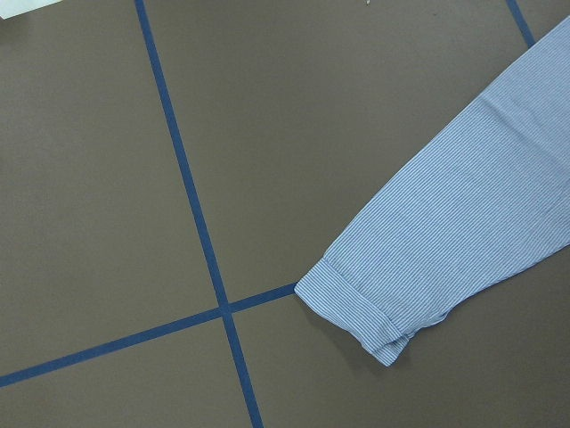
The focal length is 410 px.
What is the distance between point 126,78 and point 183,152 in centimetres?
11.3

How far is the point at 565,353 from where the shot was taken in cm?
39.6

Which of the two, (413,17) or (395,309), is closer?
(395,309)

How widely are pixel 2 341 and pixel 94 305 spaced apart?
10.1cm

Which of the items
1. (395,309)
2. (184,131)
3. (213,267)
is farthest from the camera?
(184,131)

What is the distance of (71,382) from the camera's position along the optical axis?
410mm

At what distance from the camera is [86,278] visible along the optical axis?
42.8 cm

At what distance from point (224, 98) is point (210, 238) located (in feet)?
0.511

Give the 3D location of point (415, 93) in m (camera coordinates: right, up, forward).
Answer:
(0.141, 0.134, 0.450)

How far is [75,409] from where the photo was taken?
40.5 cm

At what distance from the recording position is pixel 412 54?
1.501 feet

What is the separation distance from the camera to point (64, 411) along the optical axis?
0.406 meters

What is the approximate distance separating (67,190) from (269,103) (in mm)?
238

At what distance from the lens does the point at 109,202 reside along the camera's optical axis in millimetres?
442

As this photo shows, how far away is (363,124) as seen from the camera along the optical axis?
44.6 centimetres

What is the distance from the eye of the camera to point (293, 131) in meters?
0.447

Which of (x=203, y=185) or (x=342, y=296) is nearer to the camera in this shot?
(x=342, y=296)

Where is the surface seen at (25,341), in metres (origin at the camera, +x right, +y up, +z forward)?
(-0.264, -0.127, 0.419)

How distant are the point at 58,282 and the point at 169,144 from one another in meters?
0.184

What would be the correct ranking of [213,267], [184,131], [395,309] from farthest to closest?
[184,131] → [213,267] → [395,309]

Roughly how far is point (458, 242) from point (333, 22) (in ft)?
0.910

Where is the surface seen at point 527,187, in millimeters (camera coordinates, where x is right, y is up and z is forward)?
(250, 30, 427)

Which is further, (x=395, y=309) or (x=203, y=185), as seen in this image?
(x=203, y=185)
